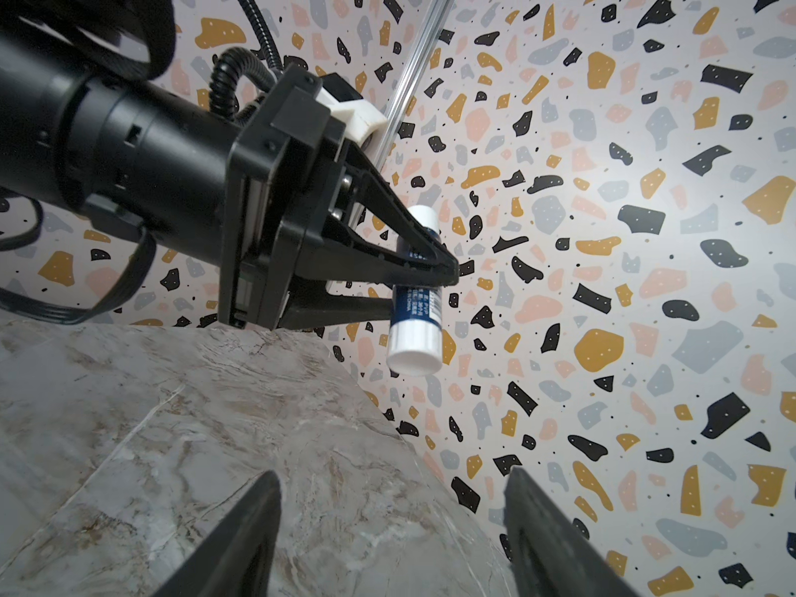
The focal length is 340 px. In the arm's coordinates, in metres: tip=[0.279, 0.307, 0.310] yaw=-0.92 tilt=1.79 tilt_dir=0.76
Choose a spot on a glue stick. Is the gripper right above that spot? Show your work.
Glue stick: pixel (417, 303)
Where the gripper would land: below the image
Gap right in the image ≈ -0.003 m
Gap up in the image ≈ 0.070 m
Image right, in the arm's axes = (cos(yaw), sin(yaw)) = (cos(-0.92), sin(-0.92)) = (0.606, -0.796)
Image up, in the arm's axes = (-sin(yaw), cos(yaw)) = (0.796, 0.606)
Move = gap right × image right + gap up × image up = -0.003 × (0.606, -0.796) + 0.070 × (0.796, 0.606) = (0.054, 0.045) m
Goal = tip + move = (0.279, 0.307) + (0.054, 0.045) = (0.333, 0.352) m
Distance to move = √(0.054² + 0.045²) = 0.070 m
Lined up (within 0.02 m)? 0.070 ≥ 0.02, so no
